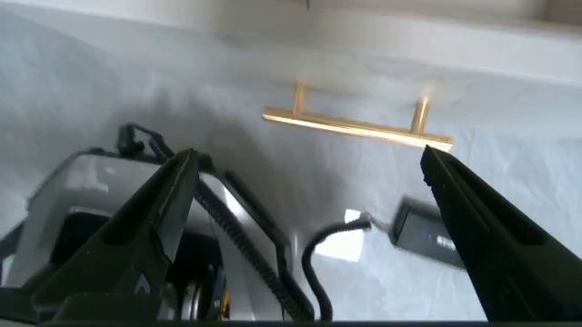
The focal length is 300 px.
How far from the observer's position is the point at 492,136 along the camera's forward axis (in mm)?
670

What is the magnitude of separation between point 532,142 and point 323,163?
0.473 m

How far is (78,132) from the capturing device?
29.43 inches

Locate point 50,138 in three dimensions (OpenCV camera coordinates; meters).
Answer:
(-0.613, -0.062, 0.761)

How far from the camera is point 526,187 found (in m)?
0.673

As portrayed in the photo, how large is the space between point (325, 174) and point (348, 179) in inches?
2.33

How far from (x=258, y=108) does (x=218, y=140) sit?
12.5 centimetres

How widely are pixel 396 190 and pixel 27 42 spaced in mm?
975

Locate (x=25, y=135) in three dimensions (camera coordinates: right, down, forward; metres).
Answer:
(-0.682, -0.070, 0.767)

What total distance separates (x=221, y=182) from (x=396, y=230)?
18.48 inches

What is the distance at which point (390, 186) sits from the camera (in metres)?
0.731

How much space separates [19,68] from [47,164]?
0.246 meters

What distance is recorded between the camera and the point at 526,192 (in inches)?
26.55

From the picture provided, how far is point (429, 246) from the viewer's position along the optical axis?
28.91 inches

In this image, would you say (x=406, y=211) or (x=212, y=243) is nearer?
(x=212, y=243)

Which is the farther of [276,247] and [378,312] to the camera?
[378,312]

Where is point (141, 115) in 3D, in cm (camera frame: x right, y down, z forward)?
(-35.7, -11.4, 71.9)

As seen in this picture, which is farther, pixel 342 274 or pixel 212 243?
pixel 342 274

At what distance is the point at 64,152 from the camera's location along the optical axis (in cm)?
76.3

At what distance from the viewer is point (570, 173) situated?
25.92 inches

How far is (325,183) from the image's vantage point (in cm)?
73.8
